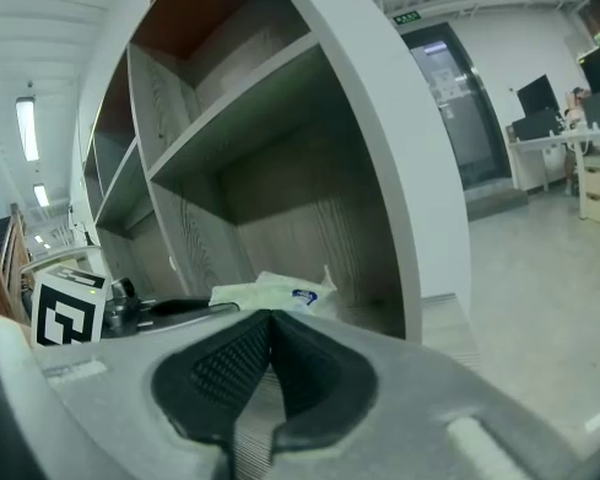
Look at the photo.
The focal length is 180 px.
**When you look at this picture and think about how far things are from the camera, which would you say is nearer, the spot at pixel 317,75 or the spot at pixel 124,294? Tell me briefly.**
I'd say the spot at pixel 317,75.

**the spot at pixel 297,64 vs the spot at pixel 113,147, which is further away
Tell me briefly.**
The spot at pixel 113,147 is the more distant one.

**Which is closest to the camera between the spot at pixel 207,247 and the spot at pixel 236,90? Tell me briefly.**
The spot at pixel 236,90, it seems.

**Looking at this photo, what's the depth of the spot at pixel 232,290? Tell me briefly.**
18.9 centimeters from the camera.

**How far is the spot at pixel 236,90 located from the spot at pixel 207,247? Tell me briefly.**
Just about 22.4 centimeters.

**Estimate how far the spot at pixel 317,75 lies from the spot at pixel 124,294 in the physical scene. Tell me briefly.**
They're about 27.1 centimeters apart.

